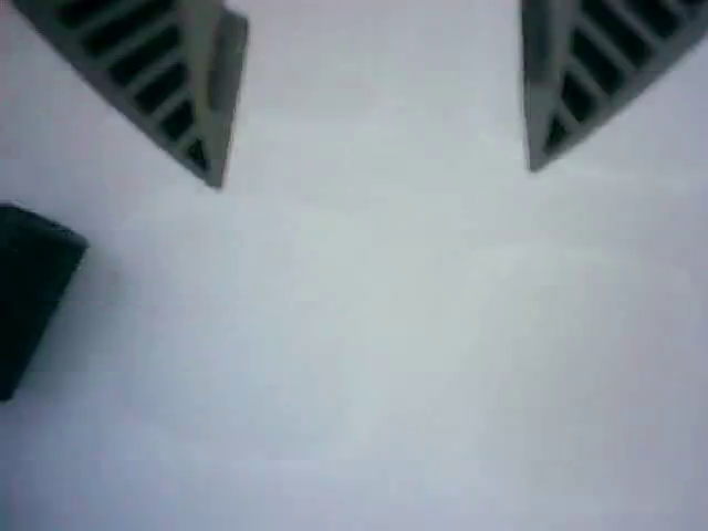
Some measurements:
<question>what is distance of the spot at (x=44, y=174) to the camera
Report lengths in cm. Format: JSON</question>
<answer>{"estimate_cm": 21.8}</answer>
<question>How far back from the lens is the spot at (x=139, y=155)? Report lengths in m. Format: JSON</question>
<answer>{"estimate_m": 0.217}</answer>
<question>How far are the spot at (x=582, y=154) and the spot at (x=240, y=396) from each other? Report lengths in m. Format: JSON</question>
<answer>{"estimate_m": 0.181}</answer>
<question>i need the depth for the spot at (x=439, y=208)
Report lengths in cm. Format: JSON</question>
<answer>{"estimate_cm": 21.7}</answer>
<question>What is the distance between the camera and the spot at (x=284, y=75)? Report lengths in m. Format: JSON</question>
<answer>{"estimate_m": 0.214}</answer>
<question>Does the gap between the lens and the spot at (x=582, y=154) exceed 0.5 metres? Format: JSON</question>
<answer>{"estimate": false}</answer>
